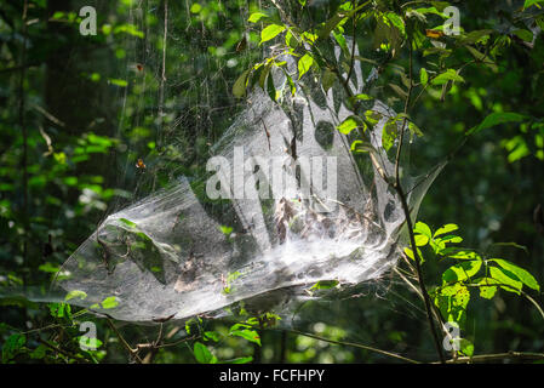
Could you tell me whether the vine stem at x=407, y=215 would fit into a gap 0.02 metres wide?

yes

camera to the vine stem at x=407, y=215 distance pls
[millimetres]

942 millimetres

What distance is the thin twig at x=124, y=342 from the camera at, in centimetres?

113.9 centimetres

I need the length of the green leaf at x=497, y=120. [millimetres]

87 millimetres

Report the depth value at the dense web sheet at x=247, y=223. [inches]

48.7 inches

